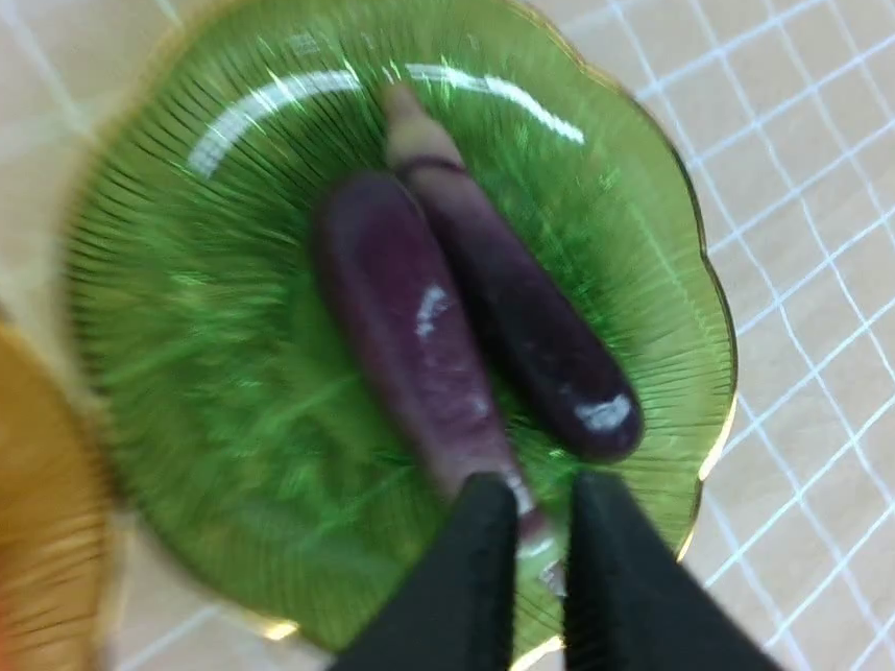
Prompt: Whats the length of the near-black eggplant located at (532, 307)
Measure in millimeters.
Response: 152 millimeters

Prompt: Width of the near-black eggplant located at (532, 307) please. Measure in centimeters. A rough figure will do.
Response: 3 centimeters

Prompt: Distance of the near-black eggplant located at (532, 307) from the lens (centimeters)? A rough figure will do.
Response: 33 centimeters

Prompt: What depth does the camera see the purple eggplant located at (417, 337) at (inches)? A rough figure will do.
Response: 12 inches

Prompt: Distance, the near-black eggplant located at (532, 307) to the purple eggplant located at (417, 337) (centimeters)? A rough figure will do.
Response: 4 centimeters

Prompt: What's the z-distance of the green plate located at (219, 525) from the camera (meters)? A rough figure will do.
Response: 0.30 meters

